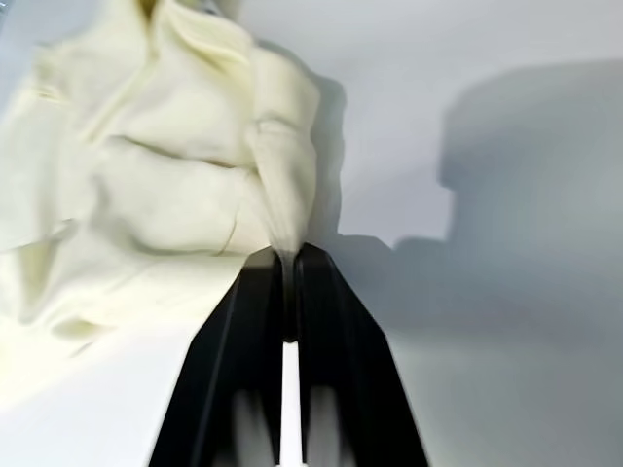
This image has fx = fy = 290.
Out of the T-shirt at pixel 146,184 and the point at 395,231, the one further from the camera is the T-shirt at pixel 146,184.
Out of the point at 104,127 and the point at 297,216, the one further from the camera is the point at 104,127.
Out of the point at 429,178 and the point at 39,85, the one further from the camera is the point at 39,85.
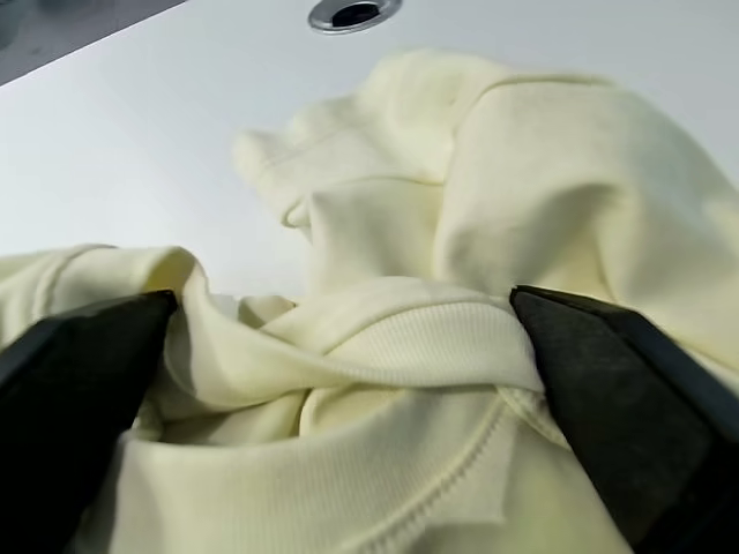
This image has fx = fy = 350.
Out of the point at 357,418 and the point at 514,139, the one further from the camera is the point at 514,139.
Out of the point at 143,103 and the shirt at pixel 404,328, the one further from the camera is the point at 143,103.
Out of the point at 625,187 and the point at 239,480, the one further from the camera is the point at 625,187.
